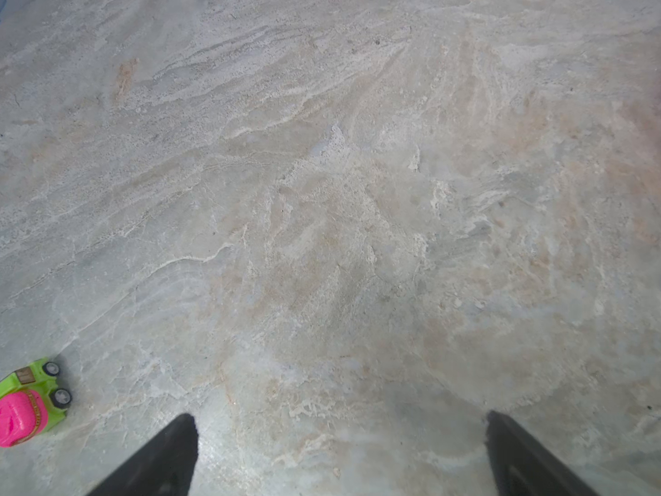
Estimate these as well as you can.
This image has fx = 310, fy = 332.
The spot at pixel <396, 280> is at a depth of 23.9 centimeters.
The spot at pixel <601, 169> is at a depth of 24.9 centimeters.
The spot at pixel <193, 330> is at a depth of 24.3 centimeters.
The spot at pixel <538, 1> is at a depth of 31.7 centimeters.
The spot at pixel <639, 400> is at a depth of 19.3 centimeters.
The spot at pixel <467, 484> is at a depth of 19.0 centimeters.
